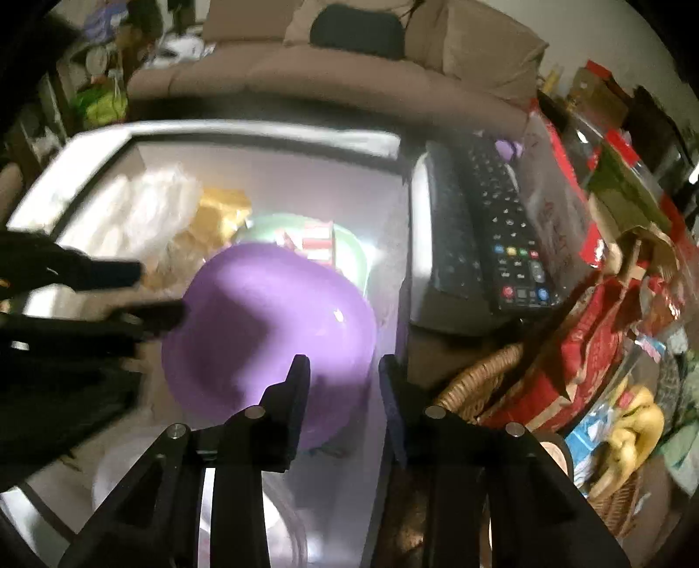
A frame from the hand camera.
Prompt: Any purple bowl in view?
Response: yes

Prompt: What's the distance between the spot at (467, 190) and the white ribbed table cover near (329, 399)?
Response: can't see any white ribbed table cover

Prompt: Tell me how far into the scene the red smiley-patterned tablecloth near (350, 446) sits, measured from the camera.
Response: not in the image

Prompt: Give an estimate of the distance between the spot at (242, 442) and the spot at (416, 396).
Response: about 6.0 centimetres

